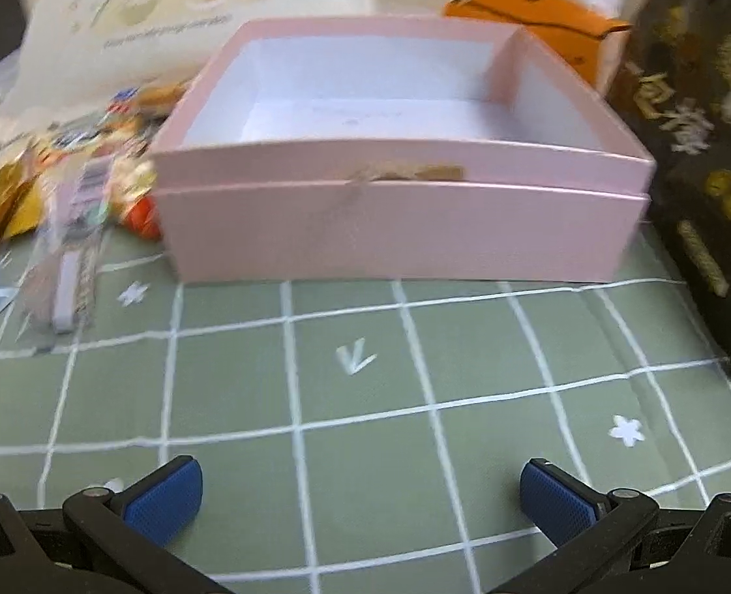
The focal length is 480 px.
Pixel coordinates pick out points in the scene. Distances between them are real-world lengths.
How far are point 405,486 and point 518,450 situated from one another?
41mm

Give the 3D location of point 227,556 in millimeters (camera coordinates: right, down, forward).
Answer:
(-41, 76, 126)

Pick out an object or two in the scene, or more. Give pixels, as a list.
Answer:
- orange tissue box [544,32]

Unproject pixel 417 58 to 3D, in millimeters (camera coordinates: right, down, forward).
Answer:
(37, -172, 319)

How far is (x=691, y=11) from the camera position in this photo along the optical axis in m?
0.196

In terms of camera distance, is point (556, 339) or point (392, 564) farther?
point (556, 339)

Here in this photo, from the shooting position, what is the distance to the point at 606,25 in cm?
29.0

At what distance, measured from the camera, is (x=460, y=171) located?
0.171m

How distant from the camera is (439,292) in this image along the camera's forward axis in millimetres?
203

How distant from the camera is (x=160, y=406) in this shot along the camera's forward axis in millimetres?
162

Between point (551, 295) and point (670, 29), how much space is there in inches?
7.82

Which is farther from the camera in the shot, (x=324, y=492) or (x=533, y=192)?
(x=533, y=192)

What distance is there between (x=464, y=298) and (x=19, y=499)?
0.193m

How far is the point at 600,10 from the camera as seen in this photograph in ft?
0.971

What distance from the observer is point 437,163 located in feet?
0.554

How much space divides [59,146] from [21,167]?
1.28 inches

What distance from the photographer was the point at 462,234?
190mm
